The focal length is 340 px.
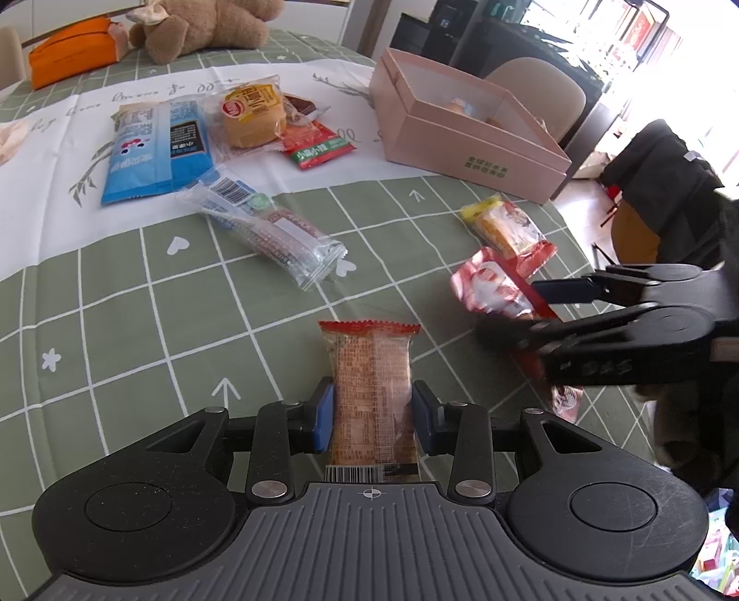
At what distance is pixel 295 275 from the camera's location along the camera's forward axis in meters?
0.20

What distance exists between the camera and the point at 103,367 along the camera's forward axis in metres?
0.13

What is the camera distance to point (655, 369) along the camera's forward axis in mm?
105

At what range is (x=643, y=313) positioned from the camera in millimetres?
139

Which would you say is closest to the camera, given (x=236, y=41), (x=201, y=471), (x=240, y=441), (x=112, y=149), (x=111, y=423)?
(x=201, y=471)

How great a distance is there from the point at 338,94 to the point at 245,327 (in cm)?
32.8

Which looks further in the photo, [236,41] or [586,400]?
[236,41]

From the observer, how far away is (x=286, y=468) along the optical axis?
0.07m

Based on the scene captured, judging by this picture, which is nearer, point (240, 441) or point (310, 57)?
point (240, 441)

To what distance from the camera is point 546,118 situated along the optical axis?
0.80 m

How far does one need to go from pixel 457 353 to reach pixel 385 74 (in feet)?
1.05

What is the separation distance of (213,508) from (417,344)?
158 mm

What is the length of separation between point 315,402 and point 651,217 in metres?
1.58

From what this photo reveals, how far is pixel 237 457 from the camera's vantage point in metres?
0.13

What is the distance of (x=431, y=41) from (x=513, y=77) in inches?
46.63

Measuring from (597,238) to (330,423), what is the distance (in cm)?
258.3

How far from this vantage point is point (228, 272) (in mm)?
187

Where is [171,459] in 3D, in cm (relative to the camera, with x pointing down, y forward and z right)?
(3.5, 6.3, -4.4)

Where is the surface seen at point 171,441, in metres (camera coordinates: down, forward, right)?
(0.035, 0.073, -0.051)

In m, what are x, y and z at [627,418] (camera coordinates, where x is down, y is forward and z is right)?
(0.094, 0.217, 0.215)

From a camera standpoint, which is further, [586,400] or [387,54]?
[387,54]

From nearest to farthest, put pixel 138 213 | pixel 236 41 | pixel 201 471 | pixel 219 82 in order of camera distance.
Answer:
pixel 201 471 → pixel 138 213 → pixel 219 82 → pixel 236 41

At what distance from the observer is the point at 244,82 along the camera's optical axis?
328 millimetres
